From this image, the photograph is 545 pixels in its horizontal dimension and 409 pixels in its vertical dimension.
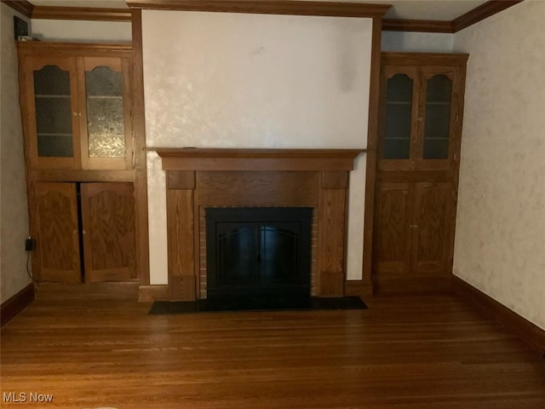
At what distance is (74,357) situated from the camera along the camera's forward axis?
268cm

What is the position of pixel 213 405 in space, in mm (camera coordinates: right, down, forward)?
(-309, 1045, 2221)

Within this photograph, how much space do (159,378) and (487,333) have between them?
7.50 feet

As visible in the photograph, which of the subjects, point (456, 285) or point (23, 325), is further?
point (456, 285)

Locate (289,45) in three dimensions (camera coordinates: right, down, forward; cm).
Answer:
(14, -127, 340)

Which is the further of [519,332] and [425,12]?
[425,12]

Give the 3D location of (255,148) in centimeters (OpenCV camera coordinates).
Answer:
(-14, -45, 346)

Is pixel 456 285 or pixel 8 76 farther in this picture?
pixel 456 285

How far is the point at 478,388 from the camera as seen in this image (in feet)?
7.84

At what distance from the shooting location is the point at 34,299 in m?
3.62

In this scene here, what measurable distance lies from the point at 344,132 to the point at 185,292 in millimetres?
1893

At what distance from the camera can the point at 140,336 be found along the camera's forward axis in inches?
117

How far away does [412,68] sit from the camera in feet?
12.0

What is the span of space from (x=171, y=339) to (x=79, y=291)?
4.01 ft

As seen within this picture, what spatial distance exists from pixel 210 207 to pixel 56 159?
4.33ft

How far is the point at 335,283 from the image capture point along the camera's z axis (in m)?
3.69

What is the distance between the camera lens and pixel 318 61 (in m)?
3.44

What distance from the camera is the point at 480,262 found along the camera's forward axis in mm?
3510

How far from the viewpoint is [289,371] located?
2.54 metres

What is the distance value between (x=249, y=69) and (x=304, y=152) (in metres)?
0.79

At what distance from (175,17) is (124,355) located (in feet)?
8.14
